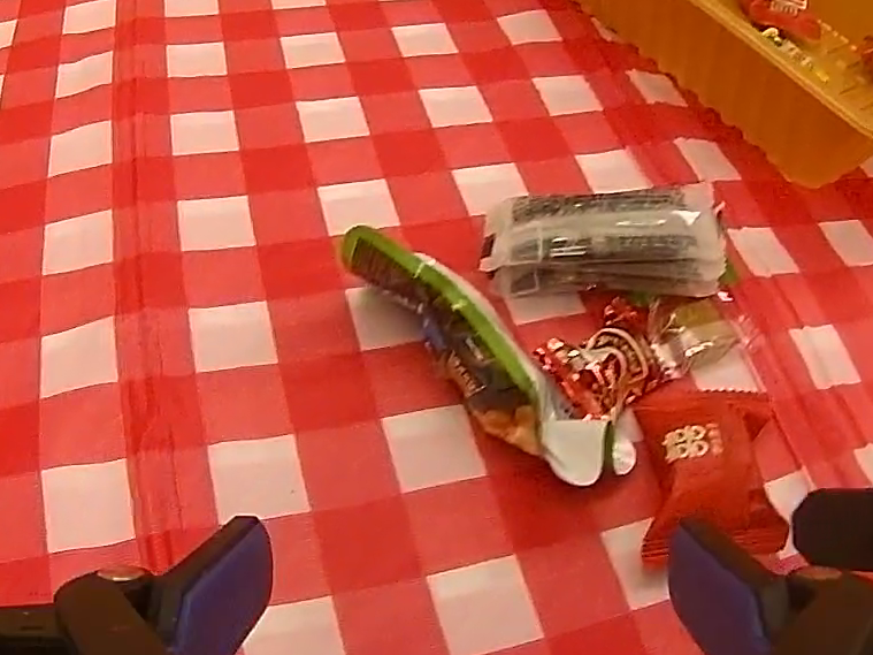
Q: width of the grey packet seen at <603, 244> more than 1.8cm?
A: Yes.
Q: Hey, in this wrist-cam shot, is the shiny red candy down or up from the red packet seen at <709, 475>?
A: Up.
Q: Relative to the shiny red candy seen at <597, 366>, where is the grey packet seen at <603, 244> along the camera's left/right, up/down and forward/back axes? (Unit: cm)
A: 0.5cm right, then 4.2cm up, then 2.1cm forward.
